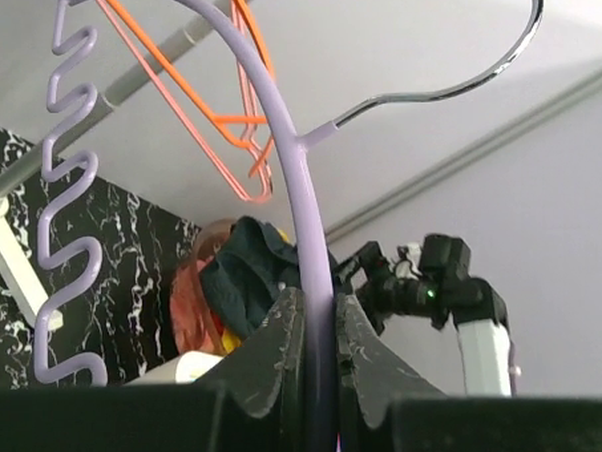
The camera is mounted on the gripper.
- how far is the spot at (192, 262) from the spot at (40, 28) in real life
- around 38.8 centimetres
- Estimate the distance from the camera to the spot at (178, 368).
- around 43.7 centimetres
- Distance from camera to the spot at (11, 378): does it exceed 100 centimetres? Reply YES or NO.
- NO
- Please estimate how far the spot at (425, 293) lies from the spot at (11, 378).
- around 52.6 centimetres
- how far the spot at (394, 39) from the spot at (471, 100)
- around 24.0 centimetres
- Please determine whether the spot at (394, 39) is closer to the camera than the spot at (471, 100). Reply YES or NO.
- YES
